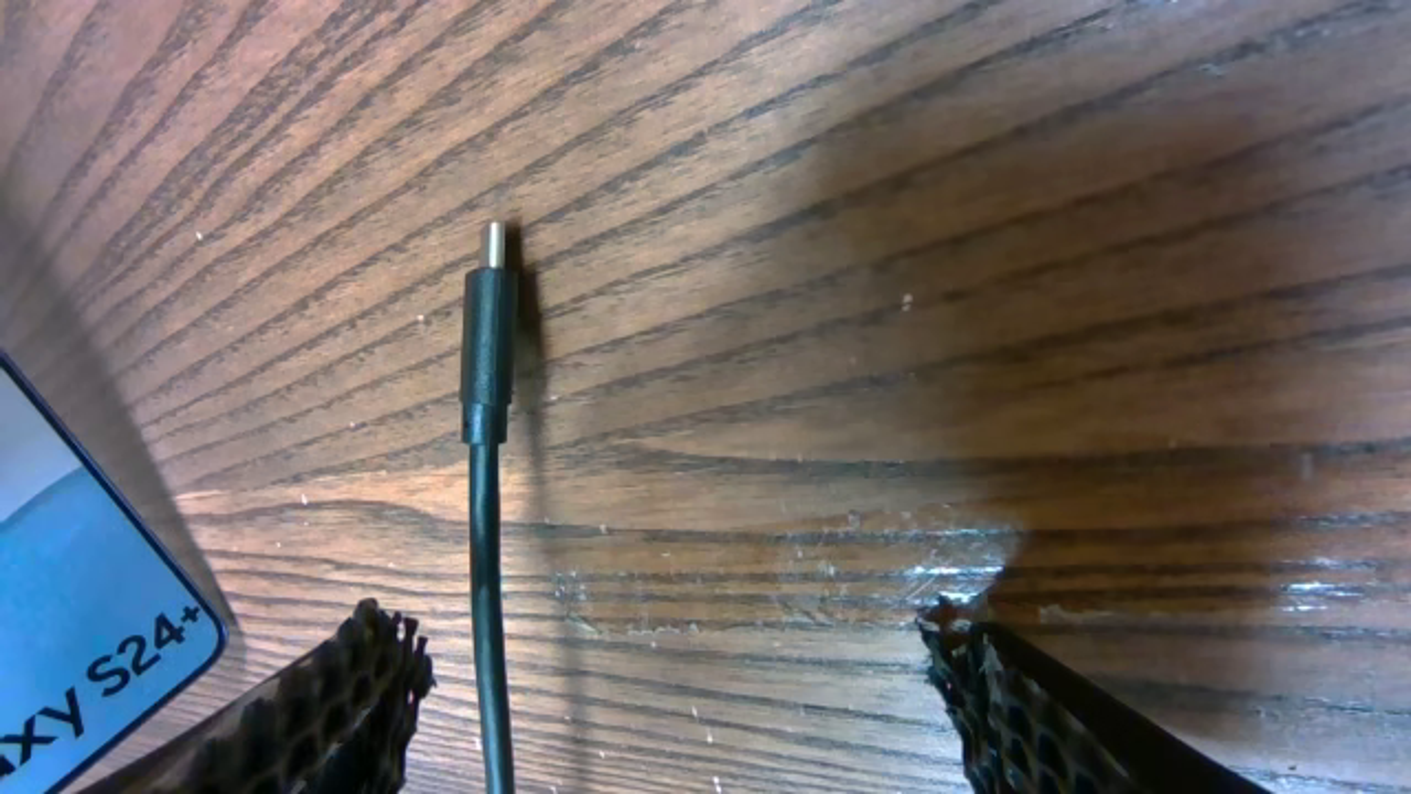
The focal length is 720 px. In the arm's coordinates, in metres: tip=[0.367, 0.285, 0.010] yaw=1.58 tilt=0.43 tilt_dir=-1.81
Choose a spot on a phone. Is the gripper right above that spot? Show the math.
Phone: pixel (111, 625)
Going straight down, the gripper lands at: (748, 584)
Error right in the image ≈ -0.151 m
Error up in the image ≈ -0.043 m
Image right, in the arm's axes = (cos(yaw), sin(yaw)) = (cos(1.58), sin(1.58)) = (-0.009, 1.000)
Image up, in the arm's axes = (-sin(yaw), cos(yaw)) = (-1.000, -0.009)
Move = error right · image right + error up · image up = -0.151 · (-0.009, 1.000) + (-0.043) · (-1.000, -0.009) = (0.044, -0.151) m
New position = tip + move = (0.367, 0.285) + (0.044, -0.151) = (0.411, 0.134) m
Length of the move = √(0.044² + (-0.151)²) = 0.157 m
Lined up (within 0.02 m)? 0.157 ≥ 0.02, so no
